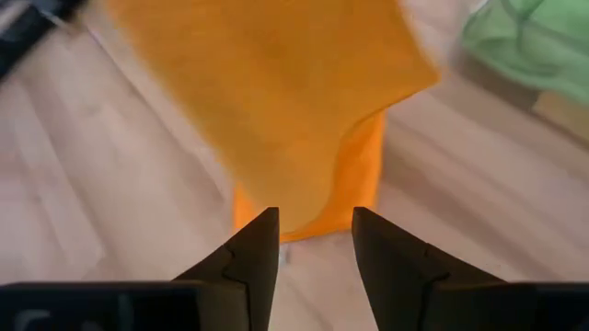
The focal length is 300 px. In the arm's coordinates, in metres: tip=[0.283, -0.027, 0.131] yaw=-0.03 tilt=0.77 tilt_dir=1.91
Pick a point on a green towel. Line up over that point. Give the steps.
Green towel: at (525, 35)
Where the gripper would land: (362, 248)
Gap right in the image ≈ 0.130 m
Gap up in the image ≈ 0.141 m
Image right, in the arm's axes = (cos(yaw), sin(yaw)) = (cos(-0.03), sin(-0.03)) = (1.000, -0.030)
Image up, in the arm's axes = (-sin(yaw), cos(yaw)) = (0.030, 1.000)
Move = gap right * image right + gap up * image up = 0.130 * (1.000, -0.030) + 0.141 * (0.030, 1.000) = (0.134, 0.137) m
Goal = tip + move = (0.283, -0.027) + (0.134, 0.137) = (0.417, 0.110) m
Distance to move = sqrt(0.134^2 + 0.137^2) = 0.192 m
Lined up before moving (within 0.02 m)? 0.192 >= 0.02, so no
